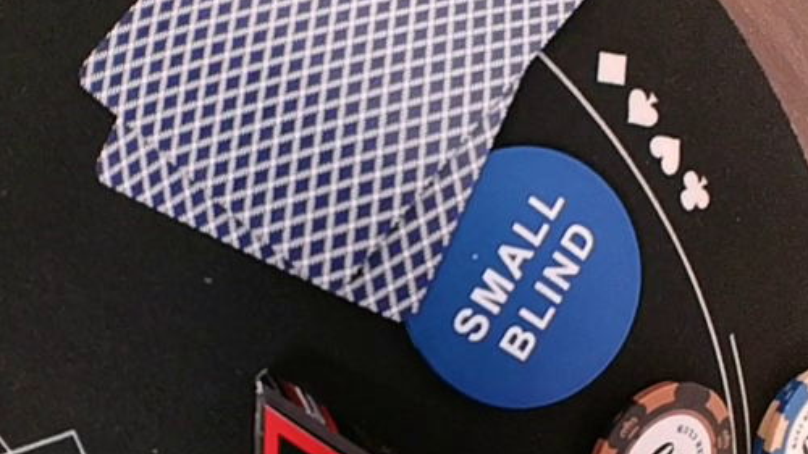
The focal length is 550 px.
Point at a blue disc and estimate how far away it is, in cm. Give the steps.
Pixel: (527, 311)
Opposite edges: (480, 401), (595, 173)
Span in the image = √((595 - 480)² + (401 - 173)²) = 255 px
Physical span ≈ 4.8 cm
Depth = focal length × physical span / span in the image = 550 × 4.8 / 255 = 10.4 cm
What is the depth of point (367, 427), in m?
0.10
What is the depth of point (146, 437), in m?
0.09
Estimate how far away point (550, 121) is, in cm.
10.0
